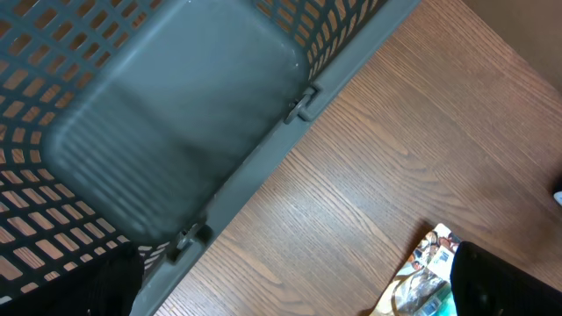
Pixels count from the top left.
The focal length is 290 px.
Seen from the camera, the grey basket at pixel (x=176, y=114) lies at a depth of 398mm.
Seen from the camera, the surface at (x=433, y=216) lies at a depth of 458mm.
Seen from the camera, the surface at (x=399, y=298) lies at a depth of 434mm.
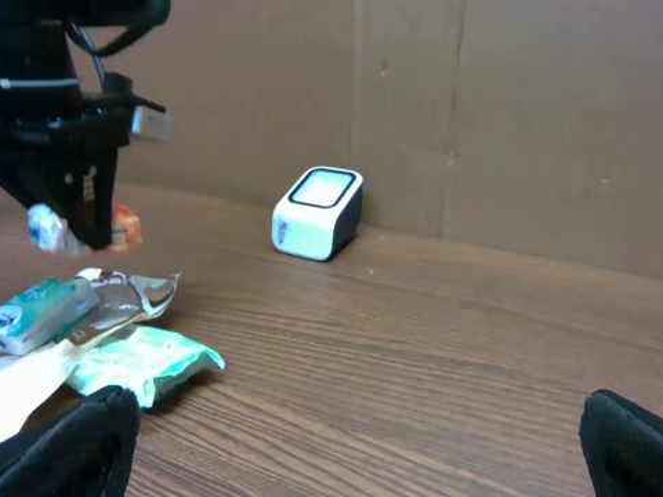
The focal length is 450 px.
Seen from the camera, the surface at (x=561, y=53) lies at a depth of 484mm.
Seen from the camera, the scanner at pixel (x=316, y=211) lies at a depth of 564mm.
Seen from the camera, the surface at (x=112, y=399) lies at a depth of 93mm.
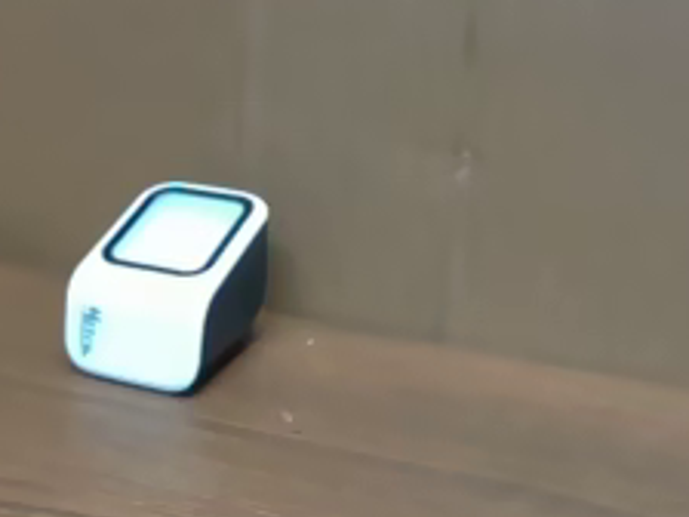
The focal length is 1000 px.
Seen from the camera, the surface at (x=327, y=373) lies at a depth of 596mm.
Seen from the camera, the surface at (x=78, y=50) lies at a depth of 695mm.
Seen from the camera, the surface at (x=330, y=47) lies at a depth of 627mm.
